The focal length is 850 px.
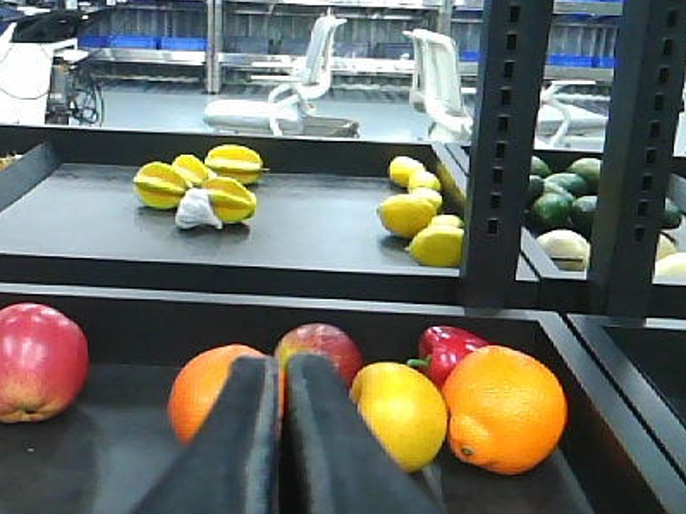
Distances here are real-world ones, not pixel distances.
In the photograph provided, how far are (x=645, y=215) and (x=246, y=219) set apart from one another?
23.93 inches

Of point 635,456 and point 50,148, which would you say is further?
point 50,148

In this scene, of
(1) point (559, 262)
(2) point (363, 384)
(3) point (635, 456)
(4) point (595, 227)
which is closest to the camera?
(3) point (635, 456)

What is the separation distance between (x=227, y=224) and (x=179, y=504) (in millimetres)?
1209

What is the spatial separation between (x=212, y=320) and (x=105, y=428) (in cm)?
14.9

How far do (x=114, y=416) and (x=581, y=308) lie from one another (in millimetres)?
489

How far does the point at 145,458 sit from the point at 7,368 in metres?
0.130

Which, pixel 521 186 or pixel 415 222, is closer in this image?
pixel 521 186

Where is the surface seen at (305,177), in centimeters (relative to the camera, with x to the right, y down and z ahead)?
(-6.9, -14.7, 157.3)

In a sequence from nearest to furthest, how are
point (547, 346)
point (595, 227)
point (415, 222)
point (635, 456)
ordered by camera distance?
point (635, 456)
point (547, 346)
point (595, 227)
point (415, 222)

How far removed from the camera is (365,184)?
1541mm

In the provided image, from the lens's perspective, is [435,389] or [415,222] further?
[415,222]

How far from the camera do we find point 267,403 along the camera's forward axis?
3.96 inches

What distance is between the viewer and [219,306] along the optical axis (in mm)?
807

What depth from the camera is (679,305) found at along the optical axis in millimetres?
929

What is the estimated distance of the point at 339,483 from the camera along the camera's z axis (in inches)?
3.32

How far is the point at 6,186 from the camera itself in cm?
131.5

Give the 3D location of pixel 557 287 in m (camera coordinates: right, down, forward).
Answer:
(0.226, 0.032, 0.924)

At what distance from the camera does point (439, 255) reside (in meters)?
1.102

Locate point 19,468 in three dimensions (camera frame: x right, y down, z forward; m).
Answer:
(-0.247, 0.162, 0.651)

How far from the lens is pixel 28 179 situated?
4.607ft

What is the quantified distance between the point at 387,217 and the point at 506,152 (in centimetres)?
44.4

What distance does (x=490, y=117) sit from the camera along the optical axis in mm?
796
